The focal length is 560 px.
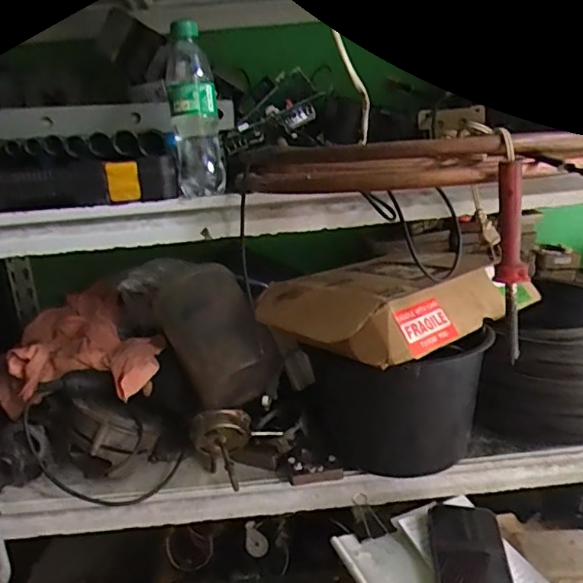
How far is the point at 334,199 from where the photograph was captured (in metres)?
0.653

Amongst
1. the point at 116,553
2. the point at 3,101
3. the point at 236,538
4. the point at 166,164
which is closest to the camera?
the point at 166,164

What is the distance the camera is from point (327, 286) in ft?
2.262

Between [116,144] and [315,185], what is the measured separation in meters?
0.242

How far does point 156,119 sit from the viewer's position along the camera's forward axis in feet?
2.398

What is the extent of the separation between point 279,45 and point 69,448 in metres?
0.707

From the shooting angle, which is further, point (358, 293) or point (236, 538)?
point (236, 538)

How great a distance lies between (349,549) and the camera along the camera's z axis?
0.651 meters

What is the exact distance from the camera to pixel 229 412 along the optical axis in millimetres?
765

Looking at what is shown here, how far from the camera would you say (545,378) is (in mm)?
773

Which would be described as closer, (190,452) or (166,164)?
(166,164)

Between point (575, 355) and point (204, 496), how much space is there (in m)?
0.537

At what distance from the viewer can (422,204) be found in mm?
652

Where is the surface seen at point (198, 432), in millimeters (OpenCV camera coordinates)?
(-126, 192, 756)

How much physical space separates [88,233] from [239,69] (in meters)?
0.398

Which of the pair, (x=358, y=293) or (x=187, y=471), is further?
(x=187, y=471)

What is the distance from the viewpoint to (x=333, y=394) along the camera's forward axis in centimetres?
81.6

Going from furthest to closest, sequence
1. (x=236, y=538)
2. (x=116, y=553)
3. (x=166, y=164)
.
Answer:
(x=116, y=553), (x=236, y=538), (x=166, y=164)

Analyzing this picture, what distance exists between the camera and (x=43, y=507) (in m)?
0.736

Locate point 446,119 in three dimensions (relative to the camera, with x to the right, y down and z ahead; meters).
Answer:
(0.208, -0.231, 0.744)

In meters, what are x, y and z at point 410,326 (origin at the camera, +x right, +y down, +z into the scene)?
(0.129, 0.038, 0.602)

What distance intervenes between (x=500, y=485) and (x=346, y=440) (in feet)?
0.713

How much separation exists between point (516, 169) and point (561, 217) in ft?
2.376
